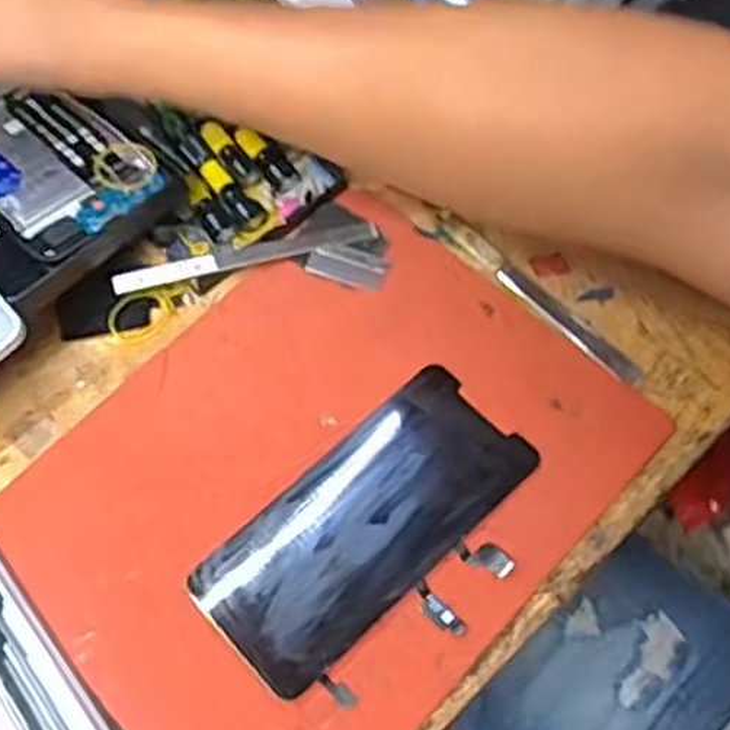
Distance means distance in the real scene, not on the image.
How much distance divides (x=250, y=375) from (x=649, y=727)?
0.305 metres

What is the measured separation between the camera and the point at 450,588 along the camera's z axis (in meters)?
0.408

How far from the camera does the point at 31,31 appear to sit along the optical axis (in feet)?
1.201

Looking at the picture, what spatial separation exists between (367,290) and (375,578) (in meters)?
0.140

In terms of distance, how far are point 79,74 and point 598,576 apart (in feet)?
1.413

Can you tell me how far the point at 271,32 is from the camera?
0.359 metres

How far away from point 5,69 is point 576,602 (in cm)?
44.2

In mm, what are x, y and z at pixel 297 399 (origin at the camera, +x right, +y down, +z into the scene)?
(-31, 16, 449)

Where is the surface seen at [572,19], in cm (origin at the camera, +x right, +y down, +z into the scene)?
(7.0, -11.7, 32.3)

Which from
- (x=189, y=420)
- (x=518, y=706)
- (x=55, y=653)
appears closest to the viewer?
(x=55, y=653)

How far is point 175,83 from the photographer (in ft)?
1.241

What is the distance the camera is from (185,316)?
1.569ft

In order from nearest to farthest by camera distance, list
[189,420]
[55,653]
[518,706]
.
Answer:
1. [55,653]
2. [189,420]
3. [518,706]

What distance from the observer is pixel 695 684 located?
547mm

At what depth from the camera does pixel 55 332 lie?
475mm

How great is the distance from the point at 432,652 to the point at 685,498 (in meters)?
0.640

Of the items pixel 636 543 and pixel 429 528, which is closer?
pixel 429 528

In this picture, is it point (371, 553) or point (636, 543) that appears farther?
point (636, 543)

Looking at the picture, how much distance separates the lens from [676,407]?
44.2cm

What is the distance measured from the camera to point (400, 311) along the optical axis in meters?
0.466

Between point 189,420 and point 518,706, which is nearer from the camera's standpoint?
point 189,420

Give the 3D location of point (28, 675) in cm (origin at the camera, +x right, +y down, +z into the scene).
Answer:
(-13.5, 12.4, 39.6)

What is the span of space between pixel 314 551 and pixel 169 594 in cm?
6.3
